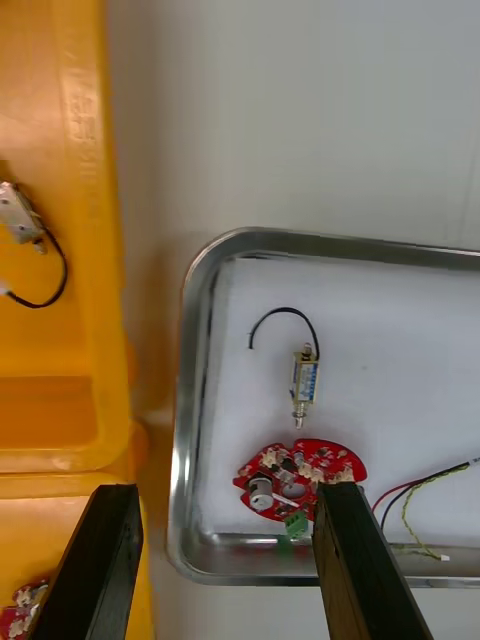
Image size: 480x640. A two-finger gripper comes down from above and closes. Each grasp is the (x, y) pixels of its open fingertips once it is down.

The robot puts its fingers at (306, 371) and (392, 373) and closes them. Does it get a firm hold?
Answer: No

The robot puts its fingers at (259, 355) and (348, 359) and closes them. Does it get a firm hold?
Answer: Yes

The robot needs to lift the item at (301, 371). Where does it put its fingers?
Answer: [[274, 379], [326, 379]]

